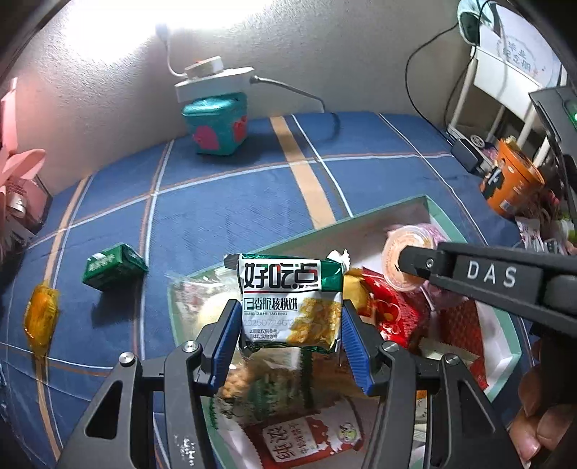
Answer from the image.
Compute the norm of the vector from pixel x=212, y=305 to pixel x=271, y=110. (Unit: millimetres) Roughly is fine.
The 3D distance between pixel x=212, y=305 and pixel x=271, y=110 comes to 377 millimeters.
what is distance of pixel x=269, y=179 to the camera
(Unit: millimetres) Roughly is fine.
Along the camera's viewing axis, pixel x=269, y=179 is 274 millimeters out.
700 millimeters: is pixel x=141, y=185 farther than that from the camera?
No
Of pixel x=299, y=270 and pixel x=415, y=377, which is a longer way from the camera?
Between pixel x=415, y=377 and pixel x=299, y=270, the one that lies farther from the camera is pixel x=299, y=270.
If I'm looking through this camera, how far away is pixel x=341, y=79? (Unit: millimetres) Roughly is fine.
As far as I can tell, pixel x=341, y=79 is 332 millimeters from the camera.
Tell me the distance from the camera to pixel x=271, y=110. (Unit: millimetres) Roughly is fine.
Relative to the camera, pixel x=271, y=110 sits at a depth of 367 millimeters.
